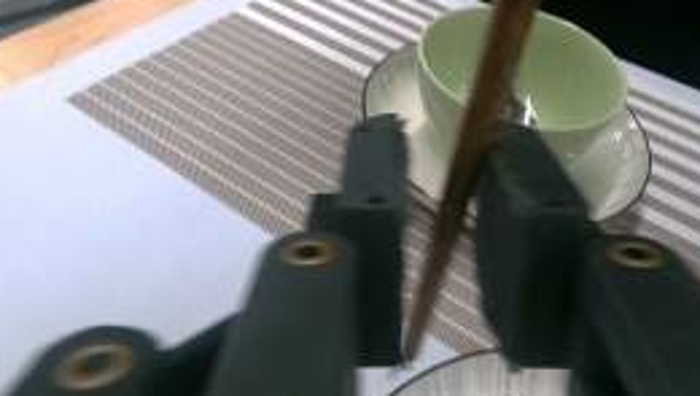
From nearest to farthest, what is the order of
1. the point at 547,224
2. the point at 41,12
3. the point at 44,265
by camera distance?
the point at 547,224 < the point at 44,265 < the point at 41,12

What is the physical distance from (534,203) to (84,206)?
0.292 meters

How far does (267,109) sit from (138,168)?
9.0 cm

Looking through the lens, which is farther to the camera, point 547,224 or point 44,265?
point 44,265

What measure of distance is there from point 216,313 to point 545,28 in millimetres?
260

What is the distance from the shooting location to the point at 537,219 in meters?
0.080

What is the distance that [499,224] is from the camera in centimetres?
9.1

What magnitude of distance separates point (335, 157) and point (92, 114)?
15.2 centimetres

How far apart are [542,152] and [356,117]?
296mm

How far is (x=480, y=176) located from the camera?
10.0cm

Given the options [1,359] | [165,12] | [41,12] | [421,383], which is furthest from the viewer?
[41,12]

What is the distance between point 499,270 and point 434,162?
0.873ft

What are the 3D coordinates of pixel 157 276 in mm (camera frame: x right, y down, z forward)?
(-93, 38, 297)

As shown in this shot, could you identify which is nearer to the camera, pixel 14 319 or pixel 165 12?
pixel 14 319

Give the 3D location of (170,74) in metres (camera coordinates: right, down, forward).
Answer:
(-0.120, -0.085, 0.405)

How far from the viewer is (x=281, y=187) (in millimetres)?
342

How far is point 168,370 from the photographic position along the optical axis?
6.8 centimetres

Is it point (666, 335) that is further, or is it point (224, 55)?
point (224, 55)

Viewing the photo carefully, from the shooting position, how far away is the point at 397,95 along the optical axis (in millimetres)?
377

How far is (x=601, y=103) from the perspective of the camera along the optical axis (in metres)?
0.327

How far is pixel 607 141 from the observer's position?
0.362 metres

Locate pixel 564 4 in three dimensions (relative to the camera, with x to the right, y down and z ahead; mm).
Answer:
(477, -431, 1243)

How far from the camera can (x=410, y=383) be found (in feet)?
0.732
